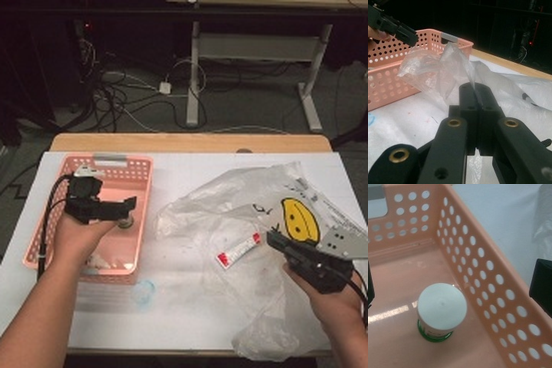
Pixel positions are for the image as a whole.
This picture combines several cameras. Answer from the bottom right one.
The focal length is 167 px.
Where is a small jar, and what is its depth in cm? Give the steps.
Position in the image: (441, 308)
Edges: (418, 312), (466, 312)
Apparent size = 466 - 418 = 48 px
Physical size ≈ 3.8 cm
Depth = focal length * physical size / apparent size = 167 * 3.8 / 48 = 13.2 cm
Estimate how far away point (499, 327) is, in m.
0.158
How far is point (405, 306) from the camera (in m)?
0.185
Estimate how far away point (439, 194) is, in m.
0.185
